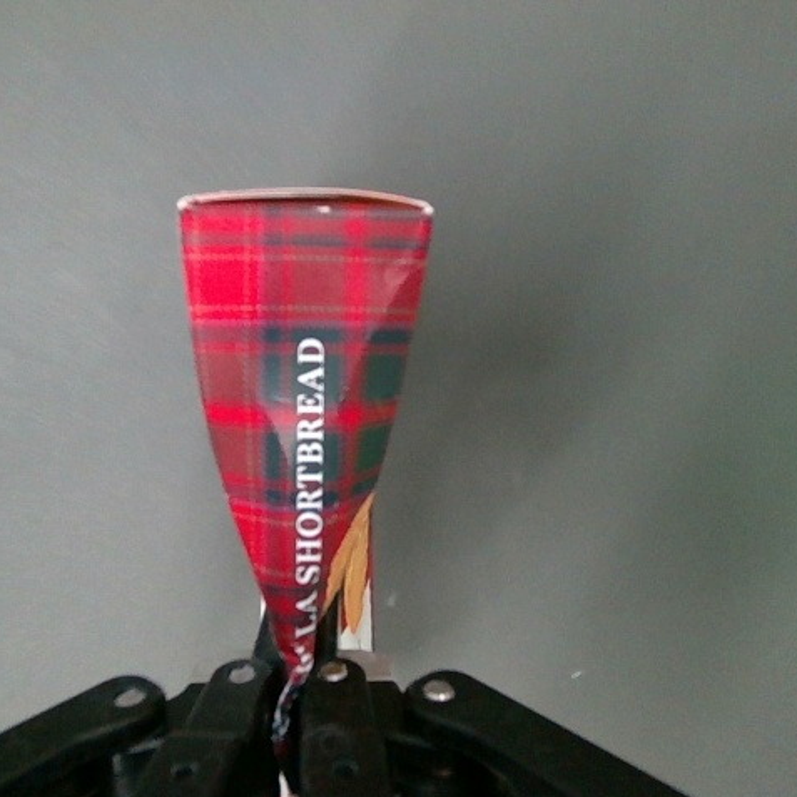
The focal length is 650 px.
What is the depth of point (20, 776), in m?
0.090
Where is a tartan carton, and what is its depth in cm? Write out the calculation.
Location: (308, 418)
Opposite edges: (305, 192), (305, 677)
Size in the image = 677 - 192 = 485 px
Actual size ≈ 8.6 cm
Depth = focal length × actual size / size in the image = 650 × 8.6 / 485 = 11.5 cm
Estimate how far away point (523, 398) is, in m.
0.291
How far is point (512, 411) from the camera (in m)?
0.291
